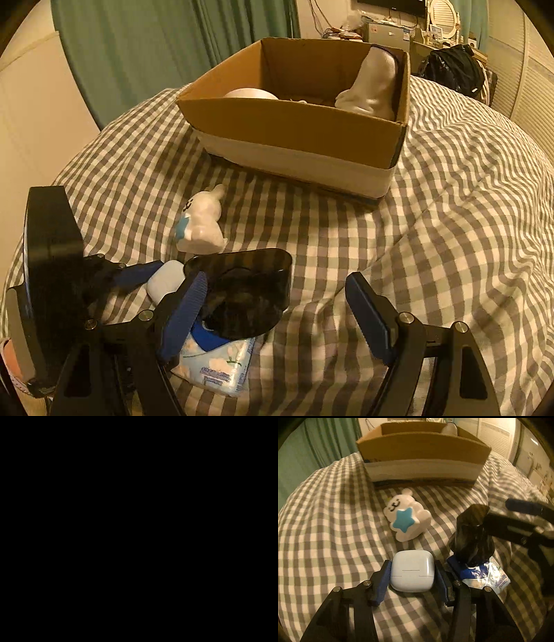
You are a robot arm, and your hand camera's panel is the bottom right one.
**Let's figure out how wide the white earbud case @ (412, 571) is. Give it in centimeters.**
4.0

